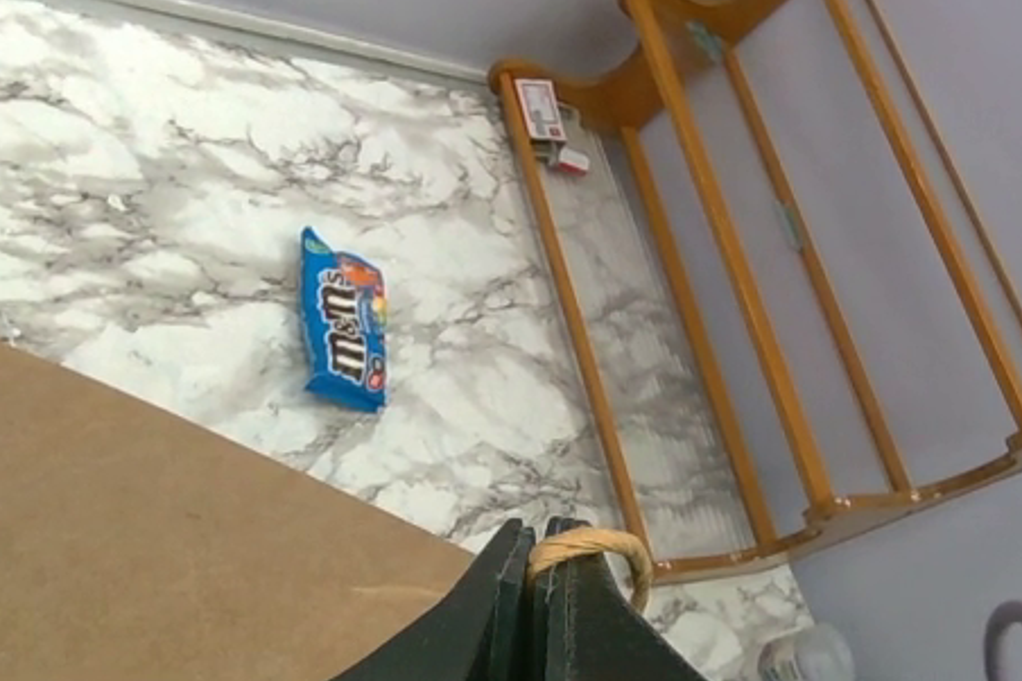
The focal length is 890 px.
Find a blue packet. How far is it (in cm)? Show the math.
Location: (342, 290)
Edges: (304, 320), (385, 320)
Span in the image = 385 - 304 = 81 px
Physical span ≈ 5.4 cm
Depth = focal length × physical span / span in the image = 890 × 5.4 / 81 = 59.3 cm
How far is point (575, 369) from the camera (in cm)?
74.2
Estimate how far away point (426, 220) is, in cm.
69.5
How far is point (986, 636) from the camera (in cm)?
73.3
